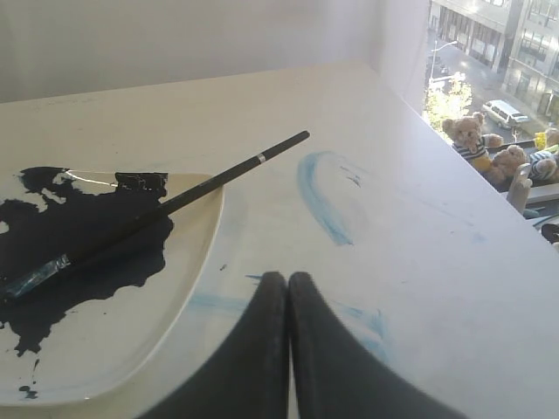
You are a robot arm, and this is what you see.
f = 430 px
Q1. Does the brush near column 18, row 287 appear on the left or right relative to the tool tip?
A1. Left.

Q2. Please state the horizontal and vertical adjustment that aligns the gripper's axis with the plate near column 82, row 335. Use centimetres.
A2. 13.6 cm left, 12.6 cm down.

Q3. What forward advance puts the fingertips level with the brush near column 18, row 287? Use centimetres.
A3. 19.1 cm.

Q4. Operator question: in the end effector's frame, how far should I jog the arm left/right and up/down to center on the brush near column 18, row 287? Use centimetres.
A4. 20.1 cm left, 11.4 cm down.

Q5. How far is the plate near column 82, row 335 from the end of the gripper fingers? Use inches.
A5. 9.3 in.

